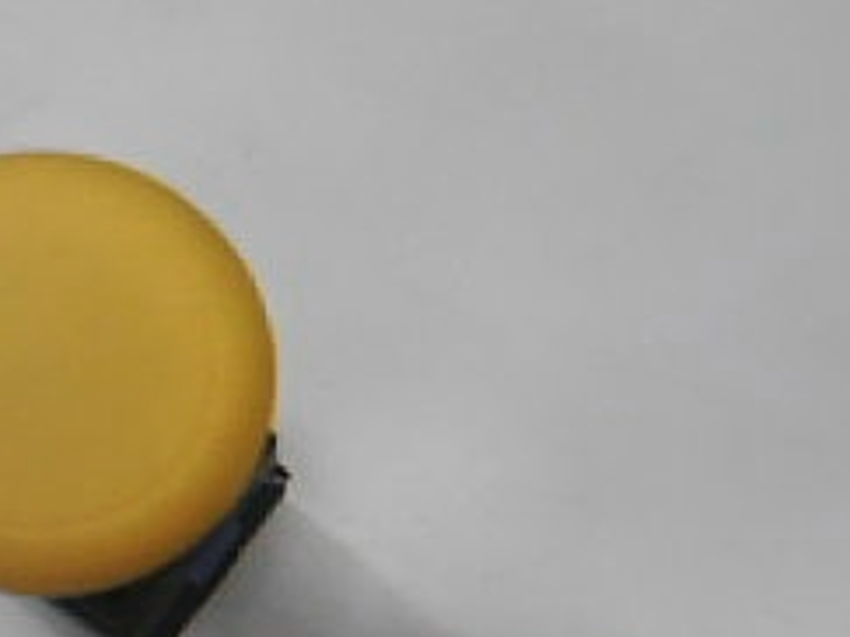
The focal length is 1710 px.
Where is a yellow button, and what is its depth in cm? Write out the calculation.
Position in the image: (43, 341)
Opposite edges: (43, 155), (43, 593)
Span in the image = 593 − 155 = 438 px
True span ≈ 3.8 cm
Distance from the camera = focal length × true span / span in the image = 1710 × 3.8 / 438 = 14.8 cm
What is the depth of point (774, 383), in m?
0.234
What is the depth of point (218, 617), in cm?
21.8
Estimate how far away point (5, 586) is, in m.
0.145
